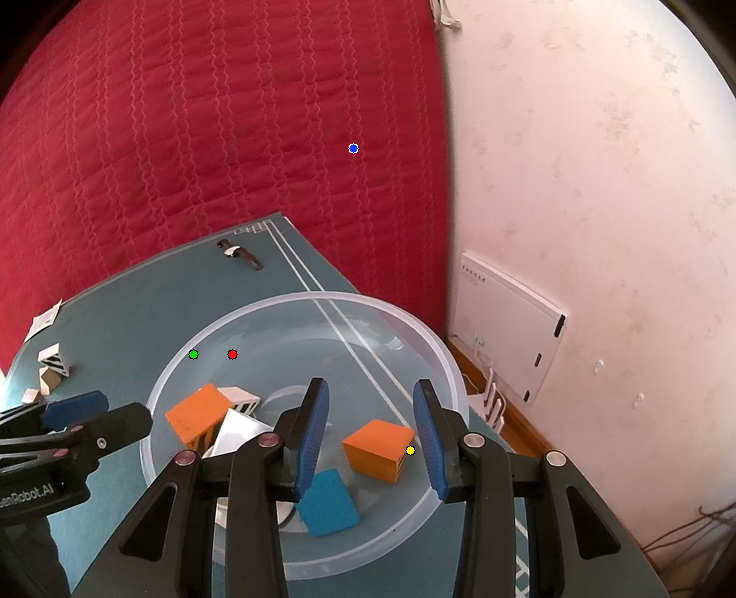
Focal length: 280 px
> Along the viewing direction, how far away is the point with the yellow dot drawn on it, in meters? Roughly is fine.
0.17 m
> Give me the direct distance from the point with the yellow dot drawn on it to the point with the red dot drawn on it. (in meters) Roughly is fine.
0.17 m
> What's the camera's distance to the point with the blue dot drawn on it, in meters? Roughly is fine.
0.61 m
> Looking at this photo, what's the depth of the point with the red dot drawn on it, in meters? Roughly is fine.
0.24 m
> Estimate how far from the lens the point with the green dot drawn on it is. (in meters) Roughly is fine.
0.21 m
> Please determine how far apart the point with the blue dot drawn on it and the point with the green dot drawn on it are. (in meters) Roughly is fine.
0.60 m
